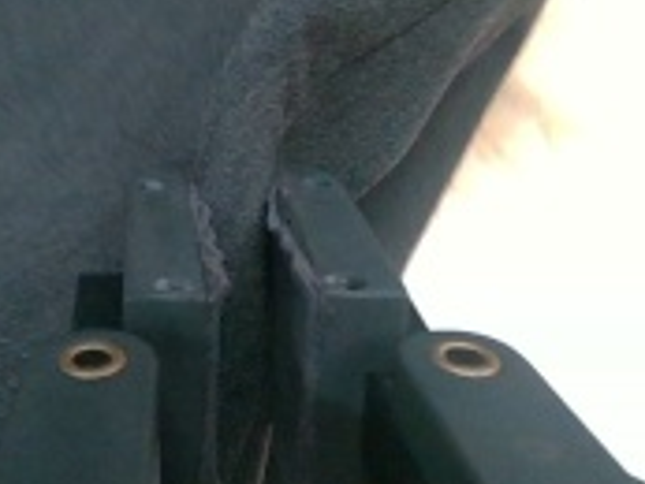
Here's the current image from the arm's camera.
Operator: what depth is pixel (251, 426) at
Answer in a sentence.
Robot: The picture puts pixel (251, 426) at a depth of 3.7 in.
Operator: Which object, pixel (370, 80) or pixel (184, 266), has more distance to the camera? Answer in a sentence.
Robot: Of pixel (370, 80) and pixel (184, 266), the camera is farther from pixel (370, 80).
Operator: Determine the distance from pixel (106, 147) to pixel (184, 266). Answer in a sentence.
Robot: The vector from pixel (106, 147) to pixel (184, 266) has a length of 2.5 in.
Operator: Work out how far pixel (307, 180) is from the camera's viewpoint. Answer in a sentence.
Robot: The estimated depth of pixel (307, 180) from the camera is 4.3 in.
